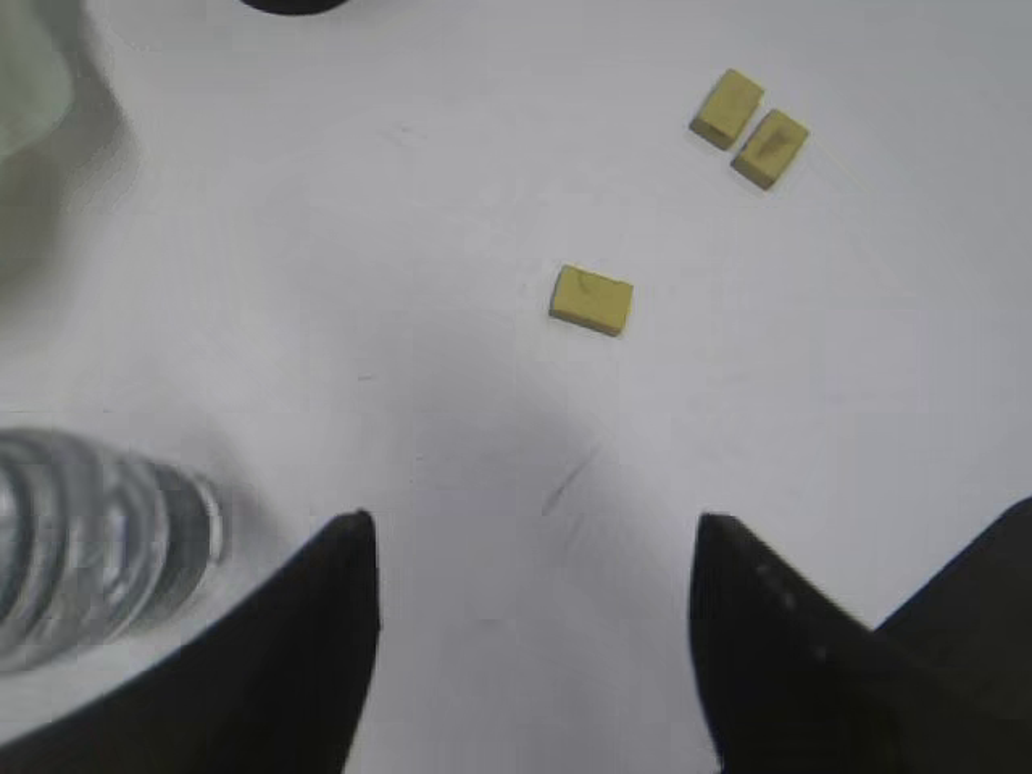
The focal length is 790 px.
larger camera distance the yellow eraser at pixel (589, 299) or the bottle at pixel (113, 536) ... yellow eraser
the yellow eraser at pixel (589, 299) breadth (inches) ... 1.3
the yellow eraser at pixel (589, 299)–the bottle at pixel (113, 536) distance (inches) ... 7.9
